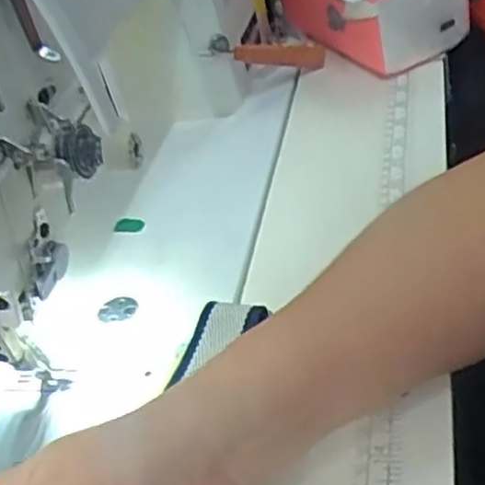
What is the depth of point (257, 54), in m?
0.532
